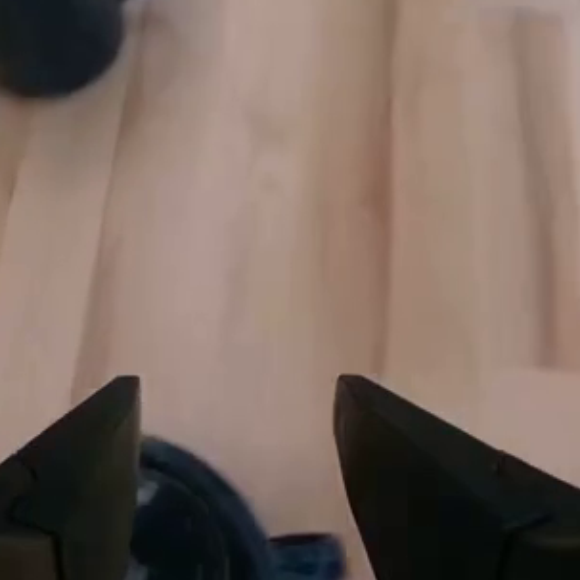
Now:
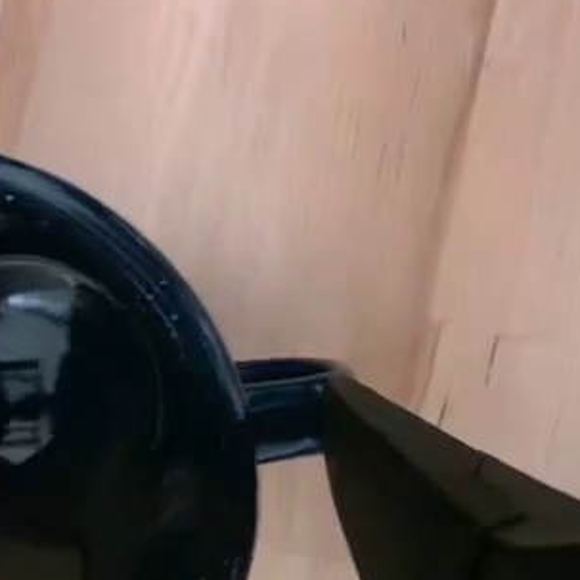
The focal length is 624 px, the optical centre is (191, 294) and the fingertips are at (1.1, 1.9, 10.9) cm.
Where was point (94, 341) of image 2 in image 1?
[164, 529]
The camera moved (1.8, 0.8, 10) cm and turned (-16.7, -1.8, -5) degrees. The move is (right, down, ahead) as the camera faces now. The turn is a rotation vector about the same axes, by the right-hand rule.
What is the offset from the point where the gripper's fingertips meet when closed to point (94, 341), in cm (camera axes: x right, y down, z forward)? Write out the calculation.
Match in image 1: (164, 529)
Lens distortion: small
Without the rotation = (164, 529) rotated by (16.7, 1.8, 5) degrees = (173, 335)
Shift in x = 173 - 94 = 79 px
Pixels from centre = 173 - 191 = -18 px
Depth = (focal length * move right - pixels from centre * move ahead) / shift = (624 * 1.8 - (-18) * 10) / 79 = (1123.2 - (-180)) / 79 = 1303.2 / 79 = 16.5 cm
Right of the camera = (x - centre x) * depth / focal length = (94 - 191) * 16.5 / 624 = -2.6 cm
Down from the camera = (y - centre y) * depth / focal length = (341 - 294) * 16.5 / 624 = 1.2 cm
Offset = (right, down, depth) - fingertips = (-2.6, 1.2, 16.5) - (1.1, 1.9, 10.9) = (-3.7, -0.7, 5.6) cm
Is that point where the fingertips would close? no
